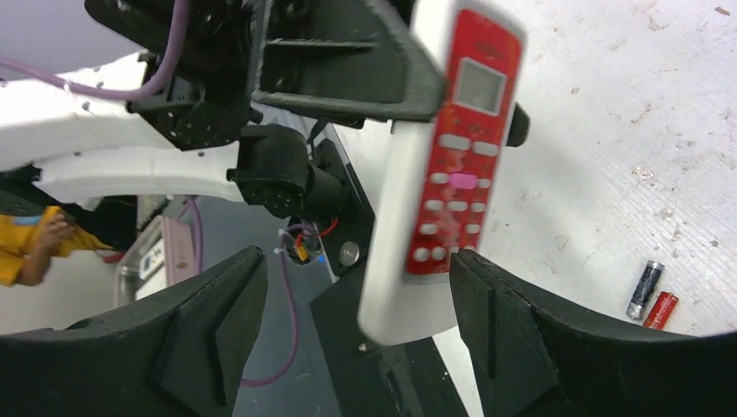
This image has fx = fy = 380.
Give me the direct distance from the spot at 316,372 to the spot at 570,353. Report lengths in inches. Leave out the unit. 16
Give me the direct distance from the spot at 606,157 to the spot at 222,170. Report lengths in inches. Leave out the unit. 14
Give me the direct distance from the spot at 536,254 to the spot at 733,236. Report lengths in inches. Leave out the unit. 5
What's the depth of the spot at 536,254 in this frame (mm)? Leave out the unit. 324
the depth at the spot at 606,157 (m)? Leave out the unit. 0.31
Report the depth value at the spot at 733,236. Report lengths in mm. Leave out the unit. 247
